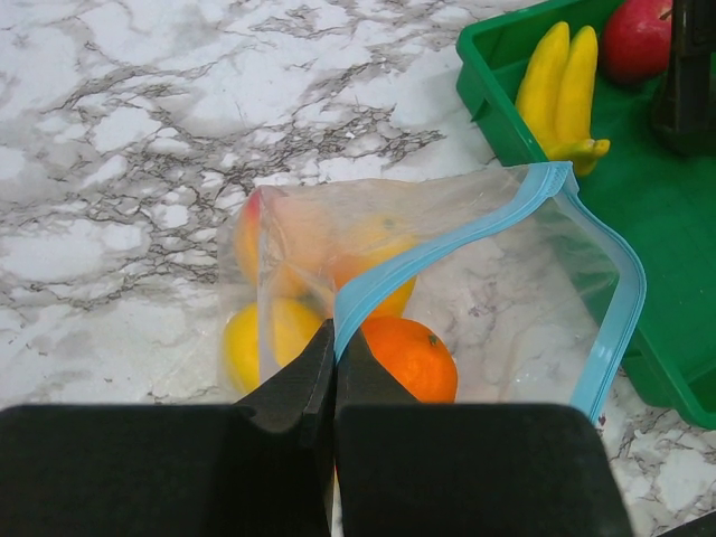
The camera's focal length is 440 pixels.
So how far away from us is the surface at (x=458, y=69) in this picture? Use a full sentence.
Judging by eye, the surface at (x=458, y=69) is 44.2 cm from the camera.
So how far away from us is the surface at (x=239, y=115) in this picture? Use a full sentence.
Judging by eye, the surface at (x=239, y=115) is 40.3 cm from the camera.
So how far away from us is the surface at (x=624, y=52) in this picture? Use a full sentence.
Judging by eye, the surface at (x=624, y=52) is 41.1 cm from the camera.
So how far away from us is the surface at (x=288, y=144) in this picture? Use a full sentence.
Judging by eye, the surface at (x=288, y=144) is 39.9 cm from the camera.
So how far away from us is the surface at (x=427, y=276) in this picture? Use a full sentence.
Judging by eye, the surface at (x=427, y=276) is 37.9 cm from the camera.
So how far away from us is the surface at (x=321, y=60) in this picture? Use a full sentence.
Judging by eye, the surface at (x=321, y=60) is 42.8 cm from the camera.
